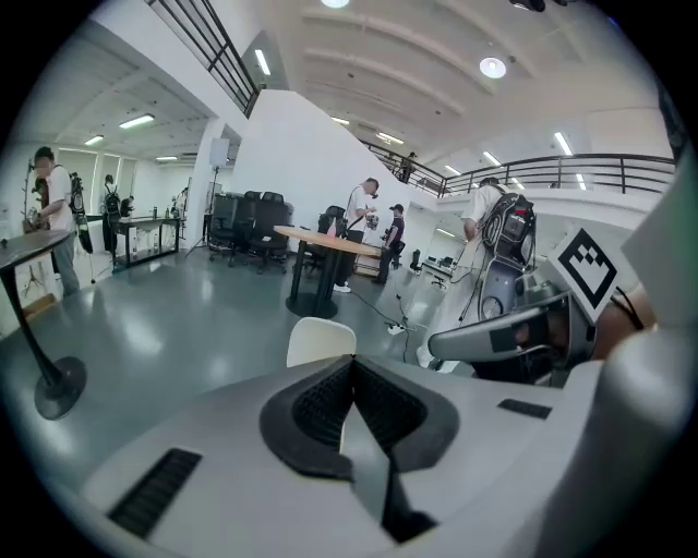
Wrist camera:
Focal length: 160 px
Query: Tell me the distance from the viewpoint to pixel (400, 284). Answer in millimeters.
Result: 3507 mm
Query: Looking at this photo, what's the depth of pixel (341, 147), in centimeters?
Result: 275.2 cm
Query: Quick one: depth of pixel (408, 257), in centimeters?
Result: 606.9 cm
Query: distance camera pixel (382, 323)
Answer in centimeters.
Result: 175.7 cm
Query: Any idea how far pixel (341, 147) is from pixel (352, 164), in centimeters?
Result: 40.3 cm
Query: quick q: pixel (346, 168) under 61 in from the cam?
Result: no
